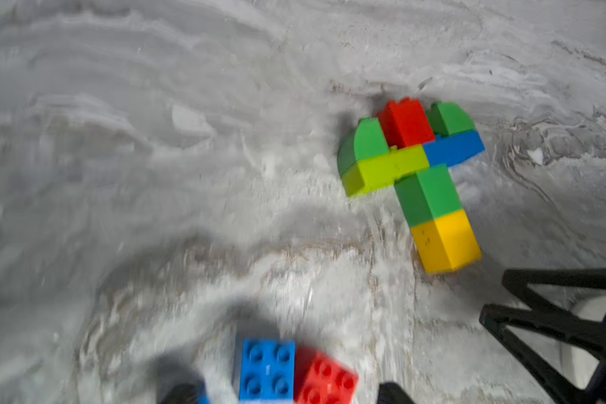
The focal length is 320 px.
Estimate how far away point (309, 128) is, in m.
0.274
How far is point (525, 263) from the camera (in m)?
0.306
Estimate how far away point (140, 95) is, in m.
0.241
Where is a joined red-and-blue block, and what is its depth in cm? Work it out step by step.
Pixel: (266, 365)
Endpoints: (240, 370), (294, 372)
Size in the image = sqrt((294 - 240)**2 + (372 - 370)**2) = 54 px
Actual size ~ 3.2 cm
Distance from the camera = focal length * actual size / size in the image = 320 * 3.2 / 54 = 19.0 cm
